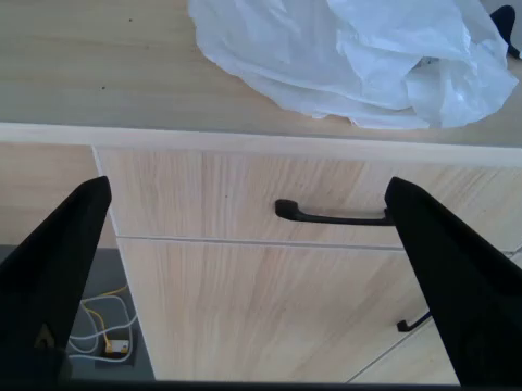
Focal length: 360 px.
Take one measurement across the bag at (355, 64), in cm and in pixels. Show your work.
Physical size ~ 24.8 cm
Edge pixels: (215, 64), (507, 64)
Size in pixels = 507 - 215 = 292 px
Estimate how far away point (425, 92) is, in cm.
25.4
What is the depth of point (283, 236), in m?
0.395
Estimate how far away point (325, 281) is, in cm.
46.7
